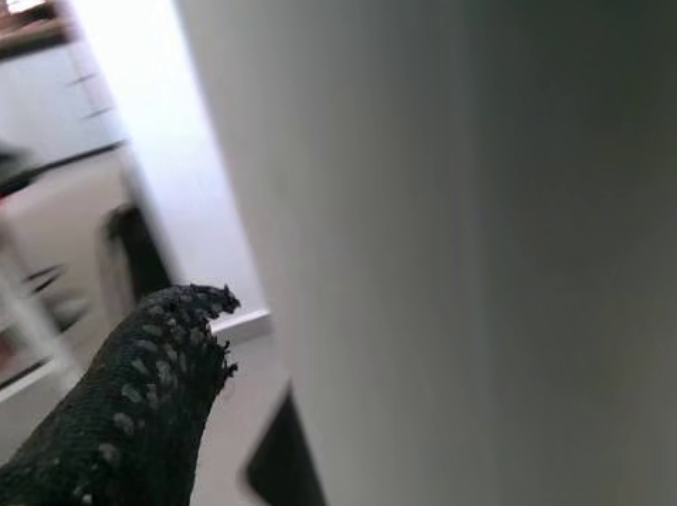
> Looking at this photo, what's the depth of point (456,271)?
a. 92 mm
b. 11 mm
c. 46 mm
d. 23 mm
c
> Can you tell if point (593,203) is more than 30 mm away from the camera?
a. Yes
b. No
a
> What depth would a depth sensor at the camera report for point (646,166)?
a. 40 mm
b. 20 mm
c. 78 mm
a
